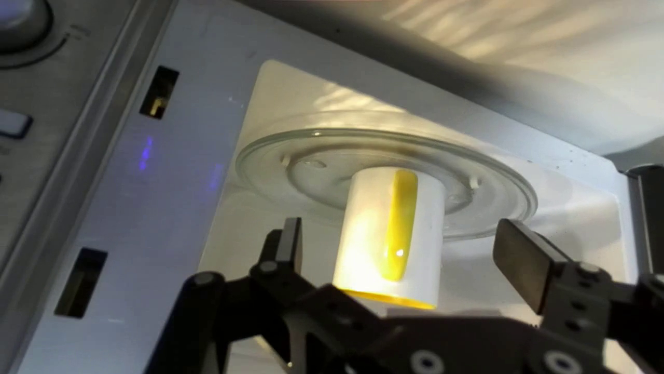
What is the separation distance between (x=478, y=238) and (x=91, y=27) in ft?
1.260

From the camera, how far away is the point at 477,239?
39.7cm

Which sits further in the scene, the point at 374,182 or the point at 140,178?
the point at 374,182

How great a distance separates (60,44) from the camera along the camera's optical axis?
0.133 metres

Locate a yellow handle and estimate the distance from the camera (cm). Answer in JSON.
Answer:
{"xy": [402, 223], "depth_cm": 26.3}

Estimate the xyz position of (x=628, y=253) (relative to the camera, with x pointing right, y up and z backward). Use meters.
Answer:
(0.219, -0.048, -0.258)

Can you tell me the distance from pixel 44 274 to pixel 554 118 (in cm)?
31.5

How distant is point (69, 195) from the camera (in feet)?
0.431

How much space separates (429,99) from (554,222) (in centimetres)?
18.1

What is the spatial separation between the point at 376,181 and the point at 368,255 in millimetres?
60

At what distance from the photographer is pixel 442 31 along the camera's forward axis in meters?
0.211

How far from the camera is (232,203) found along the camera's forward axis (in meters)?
0.428

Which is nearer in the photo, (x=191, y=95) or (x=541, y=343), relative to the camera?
(x=541, y=343)

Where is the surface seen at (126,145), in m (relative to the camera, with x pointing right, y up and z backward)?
(-0.088, 0.018, -0.157)

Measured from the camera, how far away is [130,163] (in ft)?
0.509

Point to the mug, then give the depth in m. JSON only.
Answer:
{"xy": [369, 234], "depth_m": 0.266}

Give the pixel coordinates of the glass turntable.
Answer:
(290, 150)

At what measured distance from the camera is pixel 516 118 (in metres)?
0.272

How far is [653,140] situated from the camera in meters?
0.268

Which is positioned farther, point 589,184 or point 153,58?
point 589,184
